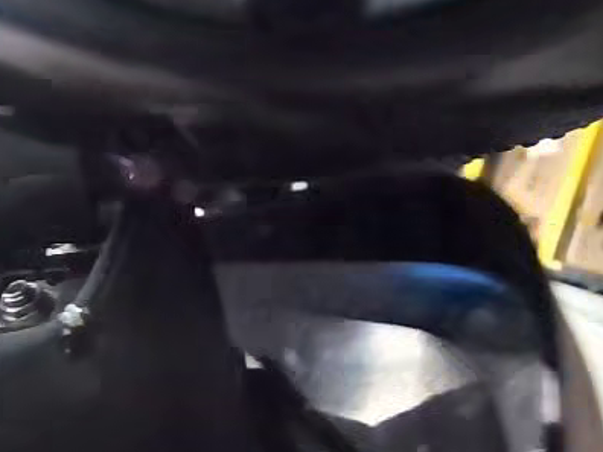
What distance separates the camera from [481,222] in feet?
0.303

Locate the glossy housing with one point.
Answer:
(399,341)

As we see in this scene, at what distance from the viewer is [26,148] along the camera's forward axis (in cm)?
5.6

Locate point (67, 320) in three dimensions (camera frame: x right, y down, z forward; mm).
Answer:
(-26, 10, 48)

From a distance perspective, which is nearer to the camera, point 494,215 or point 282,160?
point 282,160

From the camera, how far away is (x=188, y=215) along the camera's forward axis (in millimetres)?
64

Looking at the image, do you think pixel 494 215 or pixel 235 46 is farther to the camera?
pixel 494 215

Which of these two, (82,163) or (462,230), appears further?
(462,230)

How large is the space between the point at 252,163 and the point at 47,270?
3.0 cm

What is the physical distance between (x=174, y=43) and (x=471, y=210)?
6.5cm

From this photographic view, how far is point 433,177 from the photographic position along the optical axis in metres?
0.087

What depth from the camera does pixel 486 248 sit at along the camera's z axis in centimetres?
9.1

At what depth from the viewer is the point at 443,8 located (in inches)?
2.23

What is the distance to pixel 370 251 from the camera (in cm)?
9.7

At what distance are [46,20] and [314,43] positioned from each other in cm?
3.2

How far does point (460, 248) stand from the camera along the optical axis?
0.303ft

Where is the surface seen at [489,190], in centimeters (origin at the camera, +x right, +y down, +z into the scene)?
(3.7, -0.7, 9.5)
